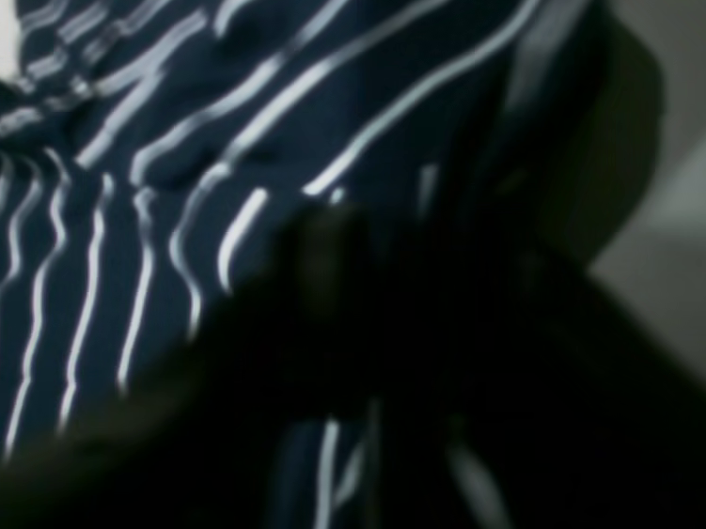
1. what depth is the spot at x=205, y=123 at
0.152 metres
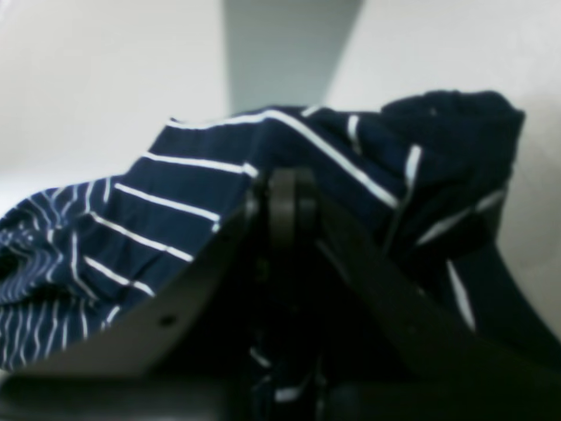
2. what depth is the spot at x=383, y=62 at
0.170 metres
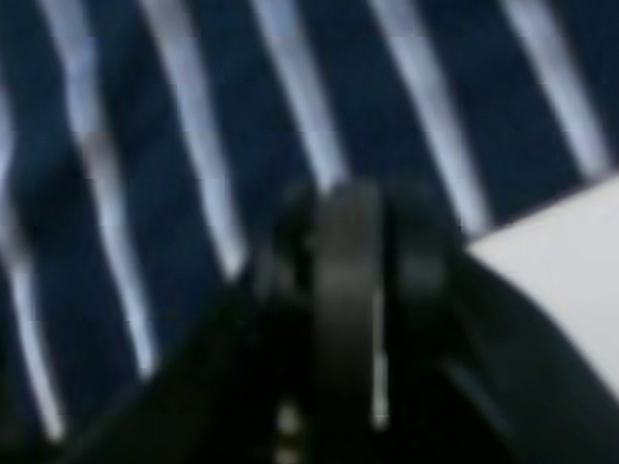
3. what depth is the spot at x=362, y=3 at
0.192 metres
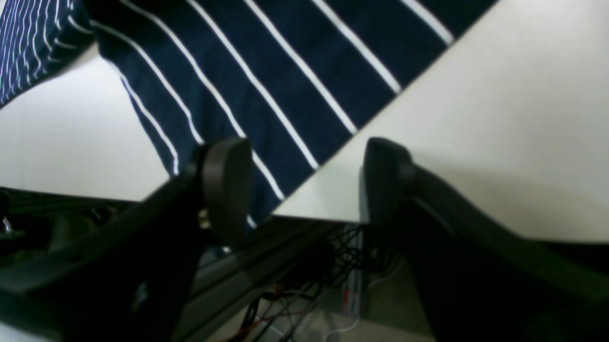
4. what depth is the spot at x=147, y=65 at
0.201 metres
